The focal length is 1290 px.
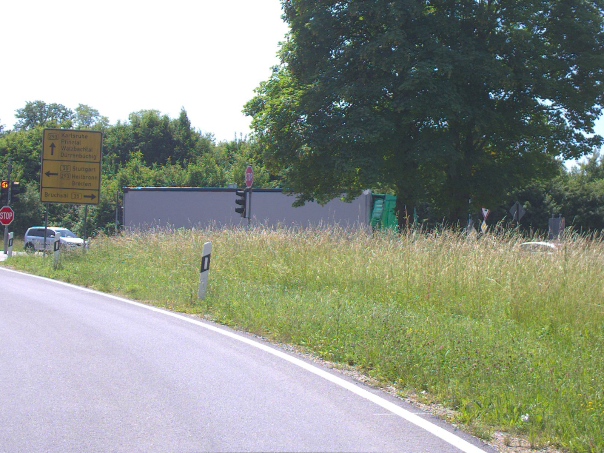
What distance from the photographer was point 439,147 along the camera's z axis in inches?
1478

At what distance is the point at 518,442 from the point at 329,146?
2917 centimetres

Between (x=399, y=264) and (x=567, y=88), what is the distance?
24108 mm

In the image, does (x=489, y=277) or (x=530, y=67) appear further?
(x=530, y=67)

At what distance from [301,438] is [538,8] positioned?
34.4m

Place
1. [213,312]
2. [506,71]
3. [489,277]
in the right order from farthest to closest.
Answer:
[506,71]
[213,312]
[489,277]

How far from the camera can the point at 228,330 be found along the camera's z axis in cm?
1590

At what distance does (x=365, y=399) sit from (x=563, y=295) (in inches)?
261

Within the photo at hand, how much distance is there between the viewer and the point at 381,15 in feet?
127

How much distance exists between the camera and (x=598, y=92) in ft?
144

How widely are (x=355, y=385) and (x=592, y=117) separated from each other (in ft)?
114

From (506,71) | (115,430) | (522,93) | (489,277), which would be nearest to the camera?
(115,430)

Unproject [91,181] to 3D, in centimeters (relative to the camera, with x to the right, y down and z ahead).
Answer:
(-710, -149, 4346)

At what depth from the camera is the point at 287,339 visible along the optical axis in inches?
611

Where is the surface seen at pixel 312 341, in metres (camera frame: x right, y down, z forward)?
(0.12, 1.30, 14.74)

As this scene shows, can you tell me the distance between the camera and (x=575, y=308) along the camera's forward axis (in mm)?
15330

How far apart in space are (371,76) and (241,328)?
2294cm

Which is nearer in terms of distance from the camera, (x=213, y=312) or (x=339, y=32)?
(x=213, y=312)

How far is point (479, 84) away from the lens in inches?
1578

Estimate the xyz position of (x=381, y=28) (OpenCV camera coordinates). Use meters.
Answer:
(2.75, -6.79, 44.75)

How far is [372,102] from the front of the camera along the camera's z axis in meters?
38.3

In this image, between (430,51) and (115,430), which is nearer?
(115,430)

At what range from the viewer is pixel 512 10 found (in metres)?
42.3
